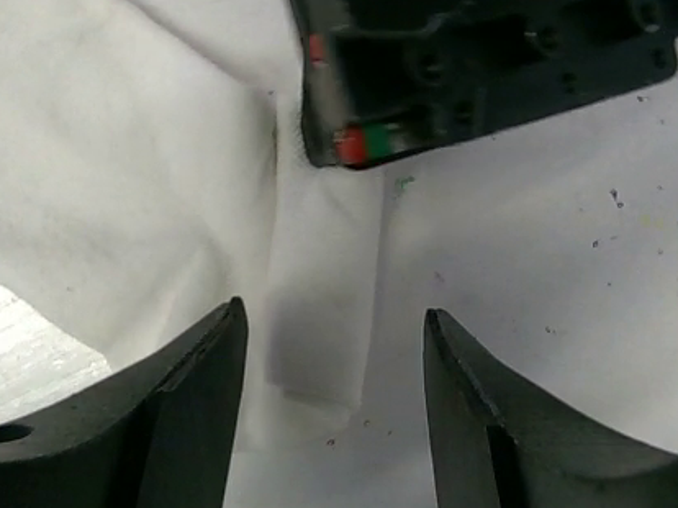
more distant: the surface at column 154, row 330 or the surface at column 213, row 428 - the surface at column 154, row 330
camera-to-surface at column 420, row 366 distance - 7.6 inches
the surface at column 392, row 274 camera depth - 7.6 inches
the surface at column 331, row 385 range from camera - 7.2 inches
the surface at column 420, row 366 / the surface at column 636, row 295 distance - 2.9 inches
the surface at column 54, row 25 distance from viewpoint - 7.3 inches
